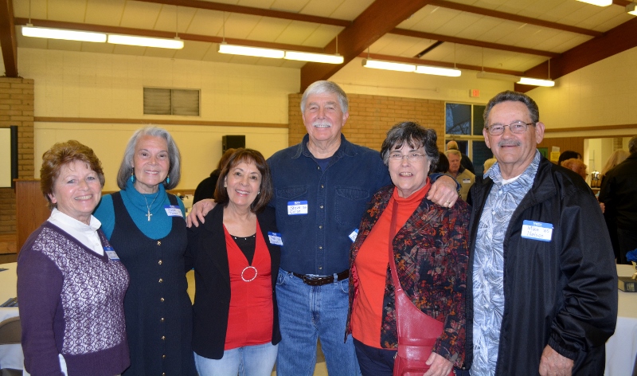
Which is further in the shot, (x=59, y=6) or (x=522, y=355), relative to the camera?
(x=59, y=6)

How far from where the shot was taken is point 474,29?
10609 millimetres

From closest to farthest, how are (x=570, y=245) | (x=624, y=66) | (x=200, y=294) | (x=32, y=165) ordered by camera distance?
(x=570, y=245)
(x=200, y=294)
(x=32, y=165)
(x=624, y=66)

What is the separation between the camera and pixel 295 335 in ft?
8.28

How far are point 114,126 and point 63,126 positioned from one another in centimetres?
105

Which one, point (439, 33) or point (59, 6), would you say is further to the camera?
point (439, 33)

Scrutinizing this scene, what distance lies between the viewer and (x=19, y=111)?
9625 millimetres

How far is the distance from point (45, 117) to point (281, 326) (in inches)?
382

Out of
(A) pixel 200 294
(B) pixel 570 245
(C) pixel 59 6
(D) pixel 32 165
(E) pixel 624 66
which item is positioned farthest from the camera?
(E) pixel 624 66

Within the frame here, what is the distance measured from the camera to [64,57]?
10.0m

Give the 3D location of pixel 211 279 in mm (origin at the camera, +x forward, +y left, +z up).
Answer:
(2314, 551, -469)

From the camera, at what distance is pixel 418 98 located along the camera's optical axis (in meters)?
13.2

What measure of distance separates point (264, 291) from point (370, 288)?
0.60m

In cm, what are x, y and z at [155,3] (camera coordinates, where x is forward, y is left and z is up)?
(834, 302, 342)

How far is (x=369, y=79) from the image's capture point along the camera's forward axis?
1253cm

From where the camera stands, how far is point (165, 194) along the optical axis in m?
2.48

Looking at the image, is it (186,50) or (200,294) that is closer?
(200,294)

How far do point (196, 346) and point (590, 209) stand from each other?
1933 millimetres

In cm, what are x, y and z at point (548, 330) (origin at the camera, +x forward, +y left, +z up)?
(185, -95, -59)

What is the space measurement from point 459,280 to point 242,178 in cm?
122

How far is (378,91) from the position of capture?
1267 centimetres

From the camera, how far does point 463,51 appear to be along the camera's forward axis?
1209 cm

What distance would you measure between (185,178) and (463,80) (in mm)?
8714
